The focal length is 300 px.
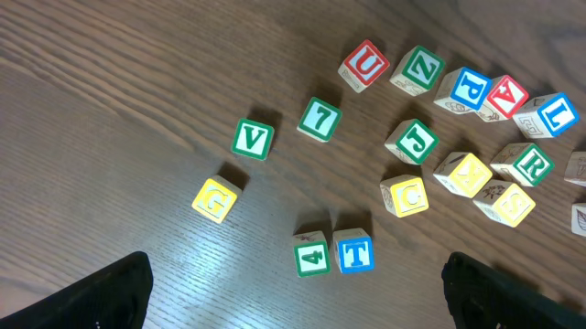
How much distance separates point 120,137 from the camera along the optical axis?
0.281 m

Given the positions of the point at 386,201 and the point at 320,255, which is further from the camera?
the point at 386,201

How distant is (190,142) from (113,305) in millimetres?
219

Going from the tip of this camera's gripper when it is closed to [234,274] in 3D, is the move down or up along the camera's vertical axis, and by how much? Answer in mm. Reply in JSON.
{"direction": "down", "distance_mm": 75}

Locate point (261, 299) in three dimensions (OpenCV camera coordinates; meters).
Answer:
(-0.033, 0.134, 0.295)

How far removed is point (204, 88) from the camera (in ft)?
0.921

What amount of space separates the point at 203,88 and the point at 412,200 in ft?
0.714

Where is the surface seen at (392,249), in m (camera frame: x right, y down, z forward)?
(0.097, 0.085, 0.295)

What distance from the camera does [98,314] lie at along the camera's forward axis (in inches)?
2.91

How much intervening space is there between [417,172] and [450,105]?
6.9cm

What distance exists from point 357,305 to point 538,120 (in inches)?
9.54

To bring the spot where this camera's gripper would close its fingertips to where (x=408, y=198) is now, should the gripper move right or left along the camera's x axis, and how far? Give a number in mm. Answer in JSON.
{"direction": "right", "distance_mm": 101}

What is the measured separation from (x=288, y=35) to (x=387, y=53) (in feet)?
0.315

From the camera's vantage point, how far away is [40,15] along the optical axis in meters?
0.273

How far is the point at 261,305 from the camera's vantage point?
29.5cm

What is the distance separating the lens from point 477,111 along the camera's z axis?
26.0 centimetres

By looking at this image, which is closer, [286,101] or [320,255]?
[320,255]

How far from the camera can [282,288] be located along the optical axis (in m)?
0.295

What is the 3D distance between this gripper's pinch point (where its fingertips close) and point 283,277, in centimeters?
21.4

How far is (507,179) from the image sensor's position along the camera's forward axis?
0.288 meters

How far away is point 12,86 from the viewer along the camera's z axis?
27.5cm

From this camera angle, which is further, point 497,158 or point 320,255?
point 497,158

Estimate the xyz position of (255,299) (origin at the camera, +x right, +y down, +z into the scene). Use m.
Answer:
(-0.039, 0.134, 0.294)

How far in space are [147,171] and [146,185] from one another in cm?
1.3

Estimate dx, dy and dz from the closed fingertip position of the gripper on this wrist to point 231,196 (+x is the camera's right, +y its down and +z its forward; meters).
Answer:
(-0.054, -0.007, 0.162)
